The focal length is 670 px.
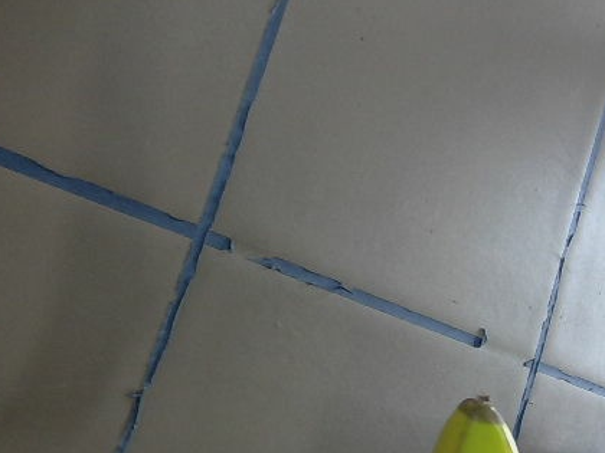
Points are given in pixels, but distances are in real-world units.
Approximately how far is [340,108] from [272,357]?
0.193 m

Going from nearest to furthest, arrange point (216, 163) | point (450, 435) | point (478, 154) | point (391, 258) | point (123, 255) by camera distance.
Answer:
1. point (450, 435)
2. point (123, 255)
3. point (216, 163)
4. point (391, 258)
5. point (478, 154)

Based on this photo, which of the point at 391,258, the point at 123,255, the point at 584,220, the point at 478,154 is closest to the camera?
the point at 123,255

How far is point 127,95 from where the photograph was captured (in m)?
0.422

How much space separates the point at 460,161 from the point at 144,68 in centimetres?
28.8

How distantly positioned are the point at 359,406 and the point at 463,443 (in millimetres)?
289

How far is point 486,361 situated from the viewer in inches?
24.30

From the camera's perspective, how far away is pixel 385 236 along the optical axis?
21.32 inches

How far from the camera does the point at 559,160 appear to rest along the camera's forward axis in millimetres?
668

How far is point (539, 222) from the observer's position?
65.5 centimetres

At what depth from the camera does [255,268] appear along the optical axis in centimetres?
47.6

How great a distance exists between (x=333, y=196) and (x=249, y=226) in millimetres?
75

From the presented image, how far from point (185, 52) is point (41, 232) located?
14.4 centimetres

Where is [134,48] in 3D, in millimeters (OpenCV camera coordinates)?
(-102, -108, 424)

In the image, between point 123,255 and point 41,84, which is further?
point 123,255

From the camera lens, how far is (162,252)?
17.19 inches

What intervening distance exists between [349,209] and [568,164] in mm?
288

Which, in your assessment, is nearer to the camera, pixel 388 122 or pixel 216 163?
pixel 216 163

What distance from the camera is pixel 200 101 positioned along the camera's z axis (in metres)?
0.449

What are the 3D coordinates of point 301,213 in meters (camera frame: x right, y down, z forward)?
(0.000, -0.009, 0.496)

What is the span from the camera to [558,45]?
2.157 feet

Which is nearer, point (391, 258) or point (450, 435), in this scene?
point (450, 435)

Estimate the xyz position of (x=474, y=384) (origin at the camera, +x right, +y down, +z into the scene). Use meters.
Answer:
(0.161, 0.148, 0.611)
